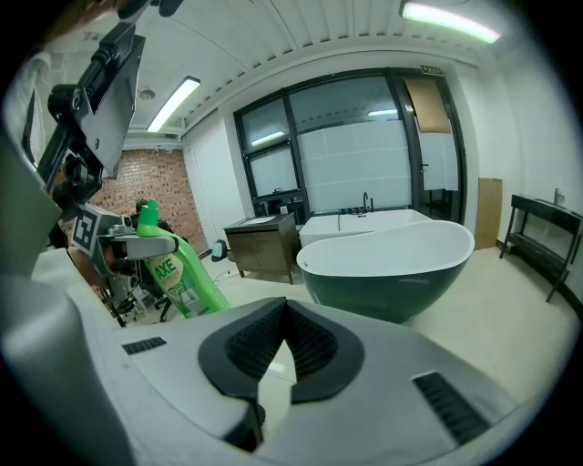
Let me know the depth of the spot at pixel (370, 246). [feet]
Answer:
4ft
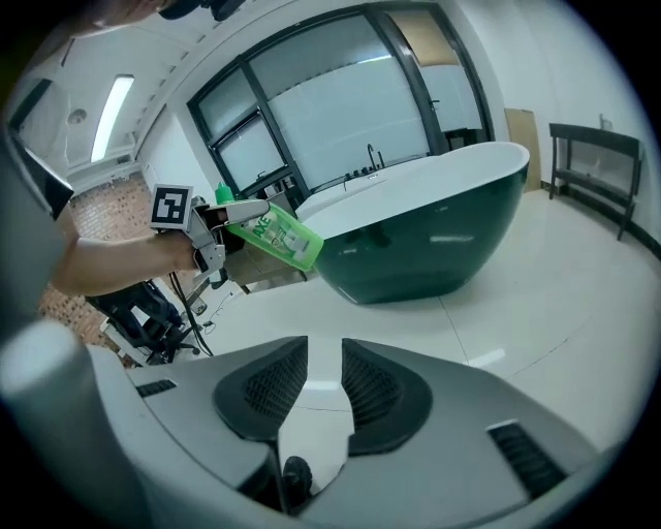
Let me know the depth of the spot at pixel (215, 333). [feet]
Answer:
4ft
